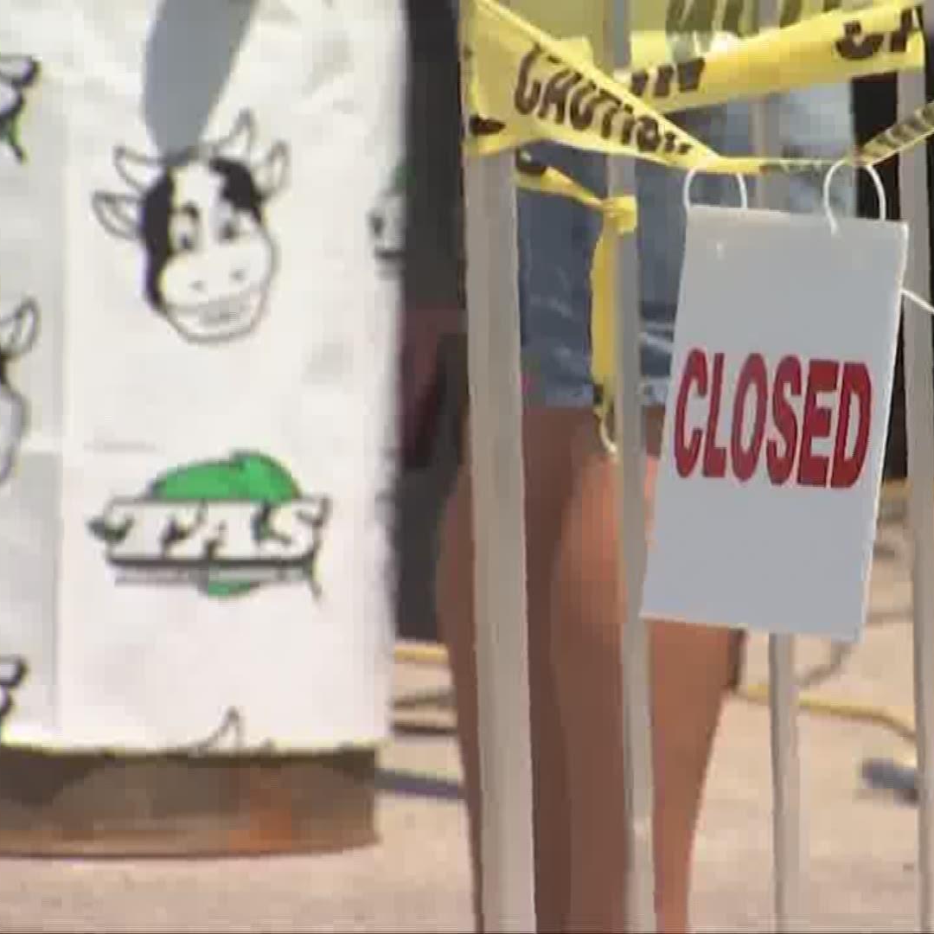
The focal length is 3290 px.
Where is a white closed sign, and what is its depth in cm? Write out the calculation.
Pixel: (777, 423)
Edge pixels: (750, 629), (800, 216)
Span in the image = √((800 - 750)² + (629 - 216)²) = 416 px
Physical span ≈ 31.6 cm
Distance from the camera = focal length · physical span / span in the image = 3290 · 31.6 / 416 = 249.9 cm
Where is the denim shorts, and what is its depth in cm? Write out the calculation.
Pixel: (655, 238)
Edge pixels: (526, 338), (845, 85)
Span in the image = √((845 - 526)² + (338 - 85)²) = 407 px
Physical span ≈ 40.1 cm
Distance from the camera = focal length · physical span / span in the image = 3290 · 40.1 / 407 = 324.1 cm
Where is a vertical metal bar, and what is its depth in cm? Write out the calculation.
Pixel: (924, 527)
Edge pixels: (924, 2), (931, 926)
Span in the image = √((931 - 924)² + (926 - 2)²) = 924 px
Physical span ≈ 75.7 cm
Distance from the camera = focal length · physical span / span in the image = 3290 · 75.7 / 924 = 269.5 cm
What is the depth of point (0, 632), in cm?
368.5
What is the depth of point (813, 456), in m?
2.504
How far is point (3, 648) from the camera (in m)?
3.685
